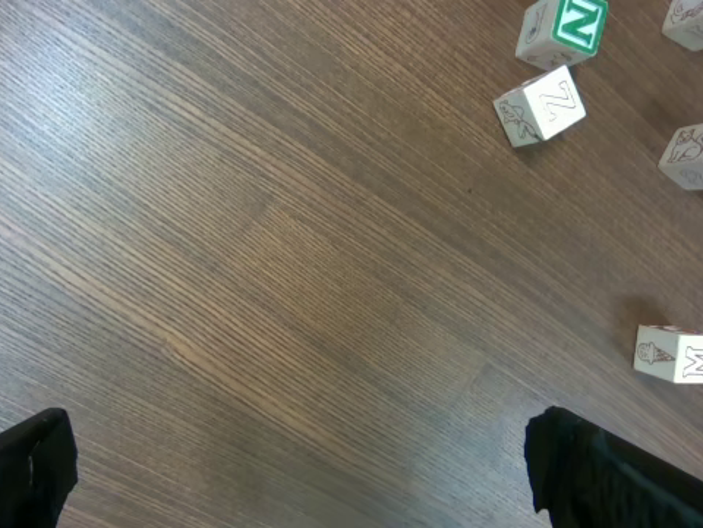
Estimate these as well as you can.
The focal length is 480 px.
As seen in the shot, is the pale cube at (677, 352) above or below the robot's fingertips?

above

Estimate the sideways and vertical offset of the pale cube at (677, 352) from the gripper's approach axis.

223 mm to the right, then 100 mm down

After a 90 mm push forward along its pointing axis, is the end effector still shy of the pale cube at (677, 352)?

yes

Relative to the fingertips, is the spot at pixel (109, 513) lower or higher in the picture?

lower

